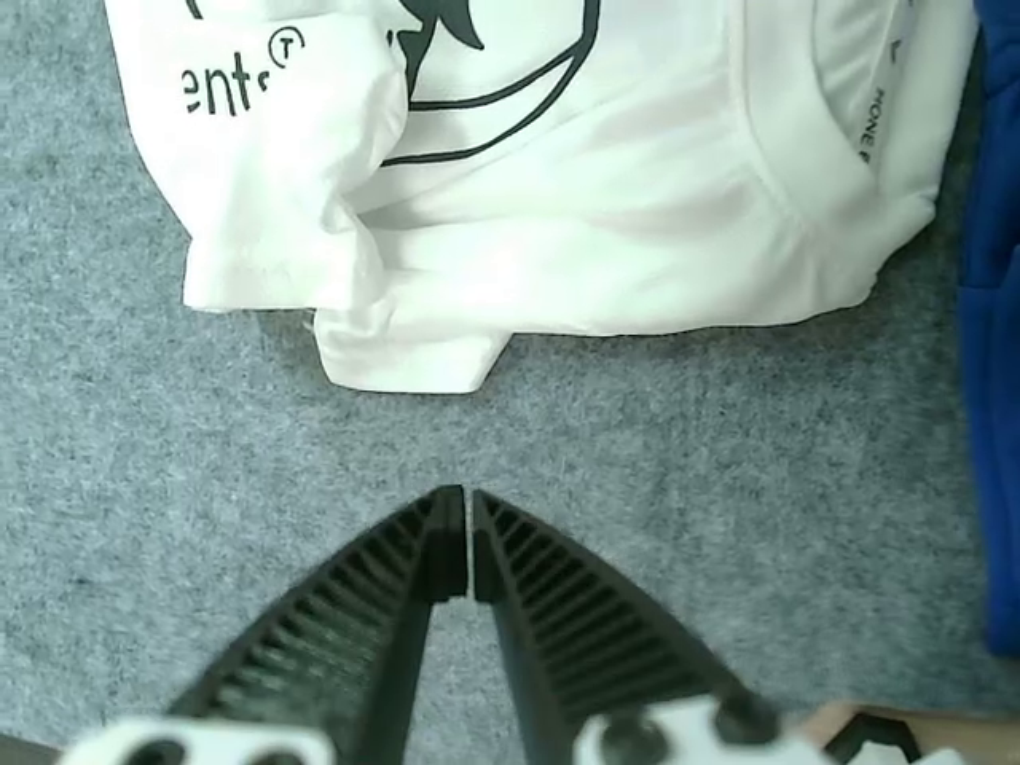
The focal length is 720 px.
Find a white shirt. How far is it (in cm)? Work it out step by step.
Pixel: (606, 192)
Edge pixels: (164, 196), (936, 196)
Size in the image = 936 - 164 = 772 px
Physical size ≈ 23.3 cm
Depth = focal length × physical size / size in the image = 720 × 23.3 / 772 = 21.7 cm
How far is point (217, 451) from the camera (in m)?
0.26
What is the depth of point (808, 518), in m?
0.21
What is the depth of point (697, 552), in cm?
22.0
